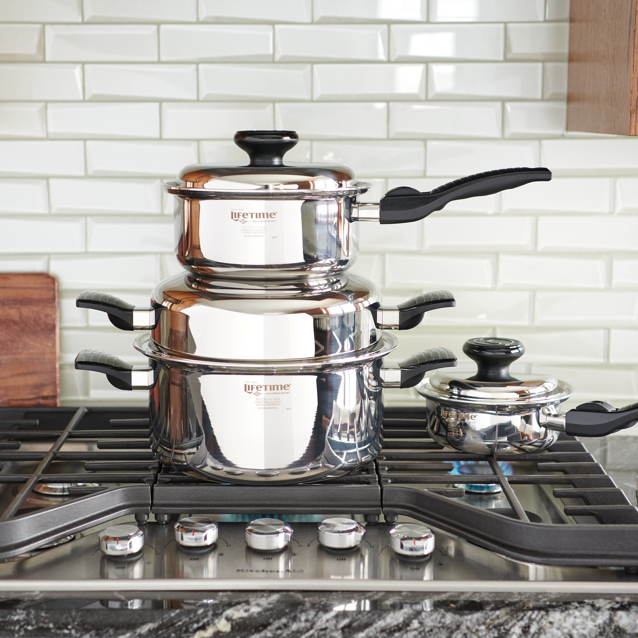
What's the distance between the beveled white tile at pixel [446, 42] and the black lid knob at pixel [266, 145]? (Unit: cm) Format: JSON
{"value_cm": 40.6}
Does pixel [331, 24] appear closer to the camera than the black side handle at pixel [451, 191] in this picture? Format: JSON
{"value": false}
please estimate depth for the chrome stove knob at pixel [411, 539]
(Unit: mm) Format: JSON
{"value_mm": 1069}
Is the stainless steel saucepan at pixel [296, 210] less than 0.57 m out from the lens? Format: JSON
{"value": false}
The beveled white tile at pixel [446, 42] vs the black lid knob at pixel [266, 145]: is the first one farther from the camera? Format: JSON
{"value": true}
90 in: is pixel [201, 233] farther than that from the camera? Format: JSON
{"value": false}
